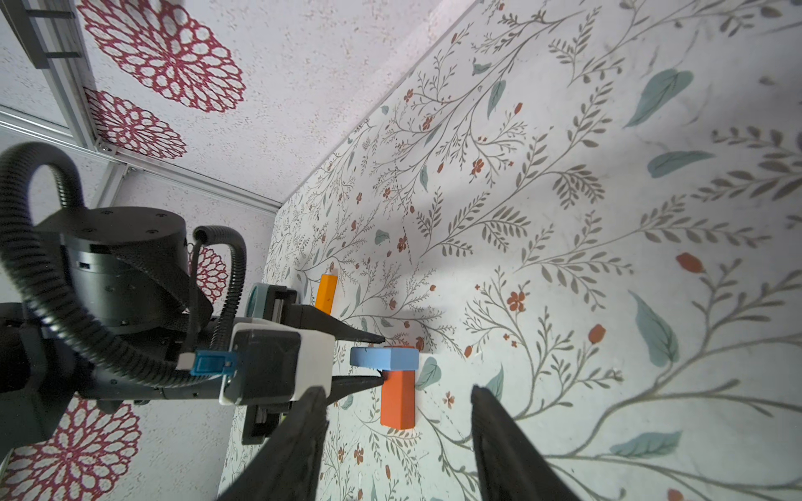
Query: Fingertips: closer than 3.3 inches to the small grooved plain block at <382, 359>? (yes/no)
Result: No.
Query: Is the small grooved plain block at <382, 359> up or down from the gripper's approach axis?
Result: Move down.
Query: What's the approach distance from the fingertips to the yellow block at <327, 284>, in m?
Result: I'd say 0.272 metres.
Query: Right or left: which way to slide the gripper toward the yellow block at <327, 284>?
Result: Left, as far as I can tell.
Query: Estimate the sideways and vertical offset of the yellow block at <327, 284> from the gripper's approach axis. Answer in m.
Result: It's 0.099 metres left and 0.141 metres down in the gripper's frame.
